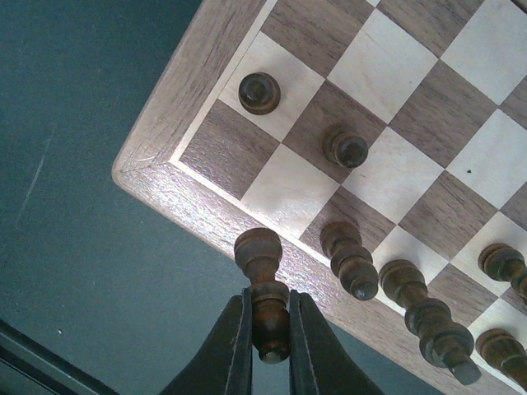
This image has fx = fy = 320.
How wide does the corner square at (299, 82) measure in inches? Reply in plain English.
The estimated width of the corner square at (299, 82) is 1.2 in.
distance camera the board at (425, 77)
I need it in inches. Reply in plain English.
The estimated depth of the board at (425, 77) from the camera is 4.8 in.
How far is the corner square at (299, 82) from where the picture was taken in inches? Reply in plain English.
The scene depth at the corner square at (299, 82) is 4.9 in.
